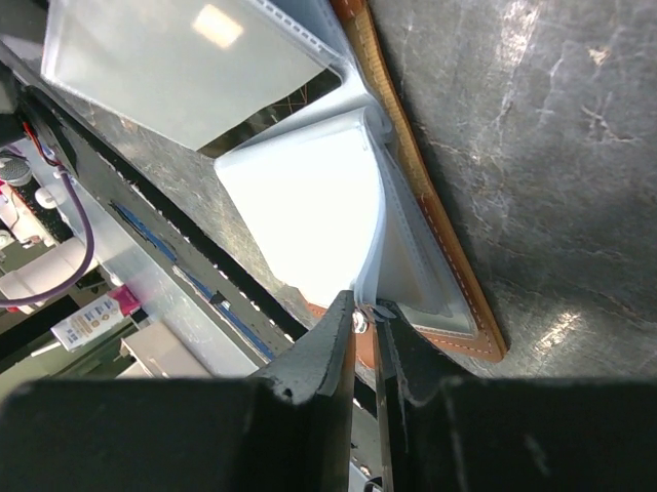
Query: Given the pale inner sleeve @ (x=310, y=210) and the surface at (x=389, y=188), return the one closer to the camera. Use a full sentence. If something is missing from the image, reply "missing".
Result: When the pale inner sleeve @ (x=310, y=210) and the surface at (x=389, y=188) are compared by distance to the camera, the closer is the surface at (x=389, y=188).
